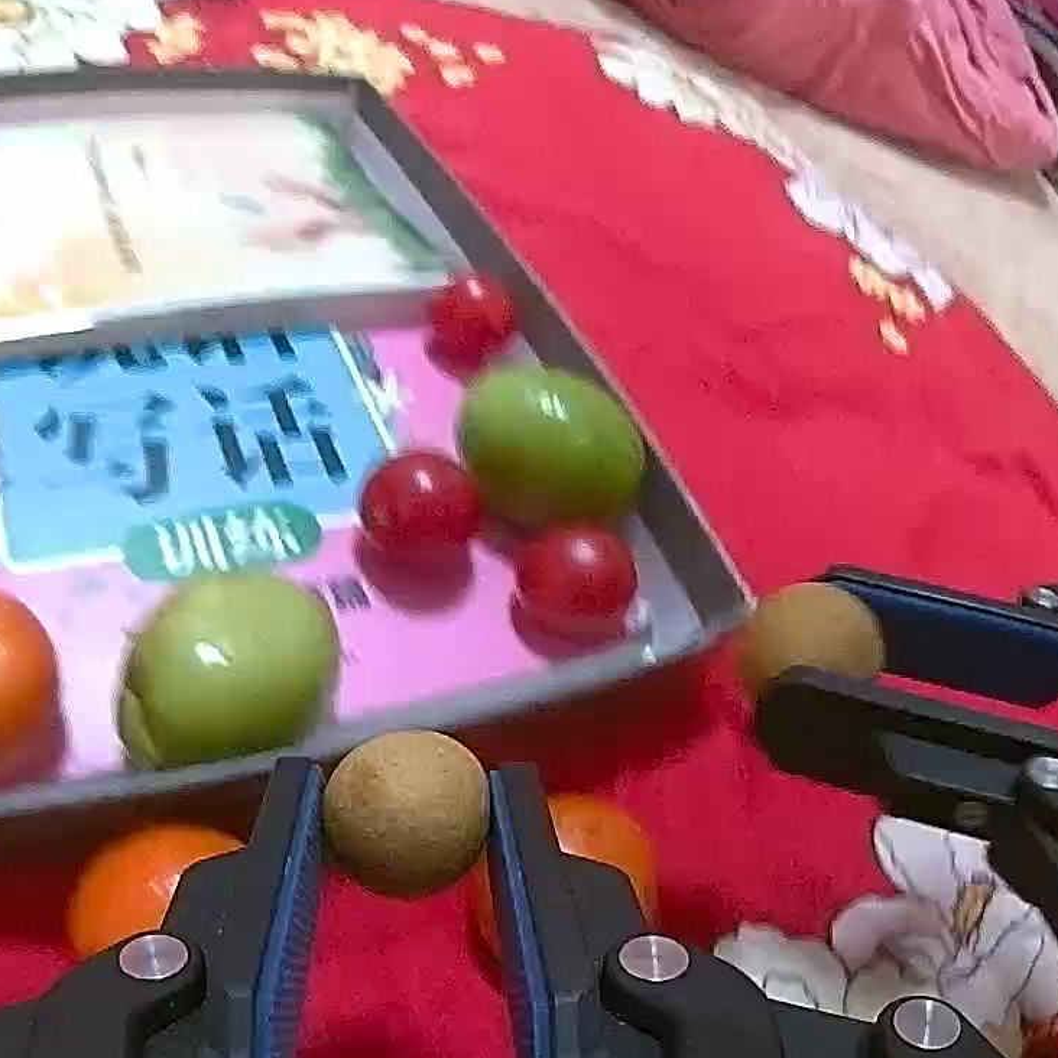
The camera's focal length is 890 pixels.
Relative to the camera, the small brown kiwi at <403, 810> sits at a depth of 4in.
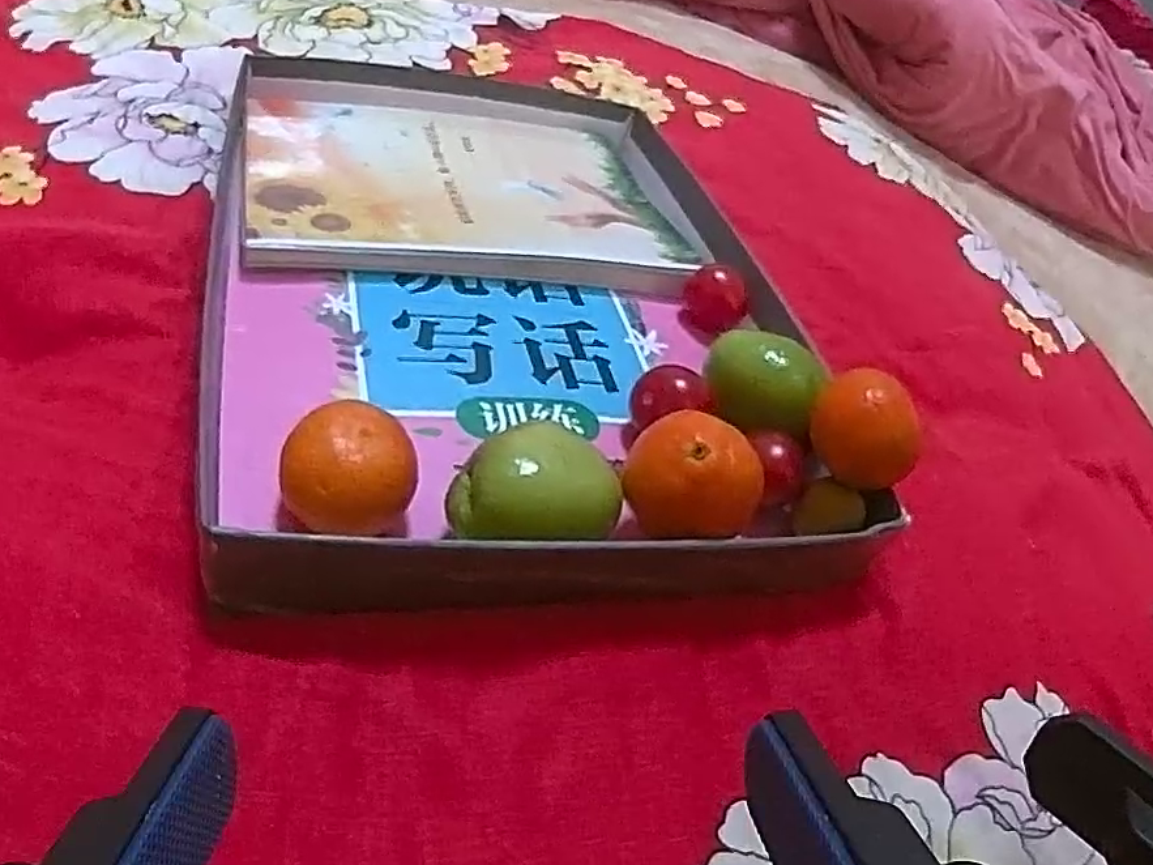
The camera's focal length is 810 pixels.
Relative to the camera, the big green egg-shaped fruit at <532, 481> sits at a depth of 8in.
